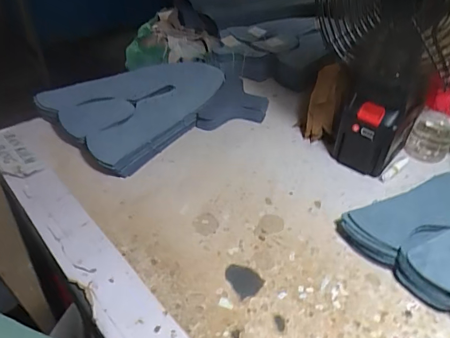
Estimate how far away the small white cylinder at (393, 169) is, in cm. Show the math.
Endpoints: (381, 181), (407, 157)
Actual size ≈ 5.0 cm
Size in the image = √((407 − 381)² + (181 − 157)²) = 35 px
Focal length ≈ 410 px
Distance = focal length × actual size / size in the image = 410 × 5.0 / 35 = 58.6 cm
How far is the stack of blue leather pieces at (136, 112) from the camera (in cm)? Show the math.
Endpoints: (35, 96), (267, 106)
Actual size ≈ 38.1 cm
Size in the image = √((267 − 35)² + (106 − 96)²) = 232 px
Distance = focal length × actual size / size in the image = 410 × 38.1 / 232 = 67.3 cm
